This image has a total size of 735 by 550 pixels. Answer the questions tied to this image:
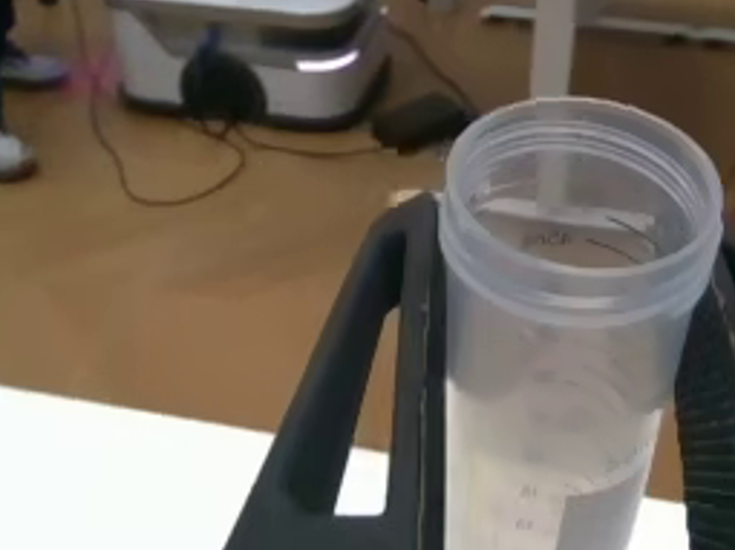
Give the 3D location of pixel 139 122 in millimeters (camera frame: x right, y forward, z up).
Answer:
(-505, 2191, 345)

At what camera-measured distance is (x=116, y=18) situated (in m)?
2.118

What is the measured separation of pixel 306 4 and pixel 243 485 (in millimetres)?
1643

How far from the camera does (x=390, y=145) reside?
2035 millimetres

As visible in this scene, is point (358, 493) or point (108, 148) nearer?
point (358, 493)

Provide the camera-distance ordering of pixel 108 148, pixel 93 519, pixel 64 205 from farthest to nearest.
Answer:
pixel 108 148
pixel 64 205
pixel 93 519

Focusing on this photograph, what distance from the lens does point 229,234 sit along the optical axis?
183.6cm

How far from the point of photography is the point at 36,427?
0.511 metres

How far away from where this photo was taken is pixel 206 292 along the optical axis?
67.20 inches

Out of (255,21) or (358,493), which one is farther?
(255,21)

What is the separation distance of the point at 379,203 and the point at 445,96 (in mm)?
371

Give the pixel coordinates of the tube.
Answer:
[560,439]

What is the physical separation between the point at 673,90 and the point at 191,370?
1374 millimetres

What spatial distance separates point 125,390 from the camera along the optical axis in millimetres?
1532

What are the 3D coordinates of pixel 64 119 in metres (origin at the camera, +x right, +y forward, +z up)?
(-0.676, 2.217, 0.353)

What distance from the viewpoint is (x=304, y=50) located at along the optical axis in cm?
205.5

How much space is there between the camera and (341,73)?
2.030 metres

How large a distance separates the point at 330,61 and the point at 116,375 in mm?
840
